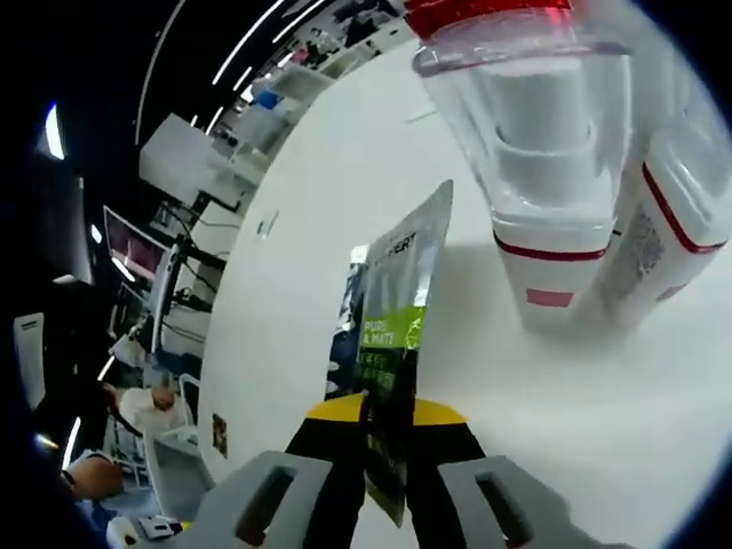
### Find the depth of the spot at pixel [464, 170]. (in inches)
Approximately 6 inches

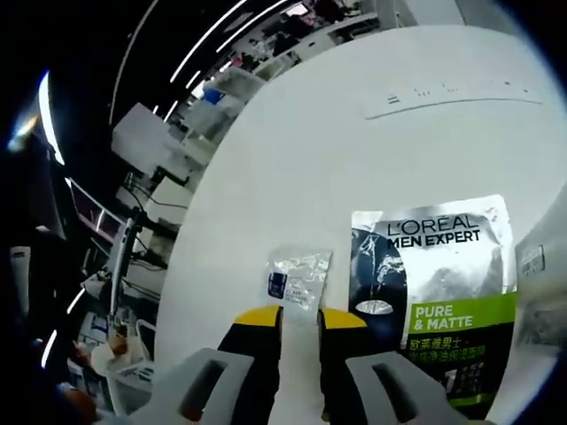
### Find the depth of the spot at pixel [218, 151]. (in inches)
Approximately 19 inches

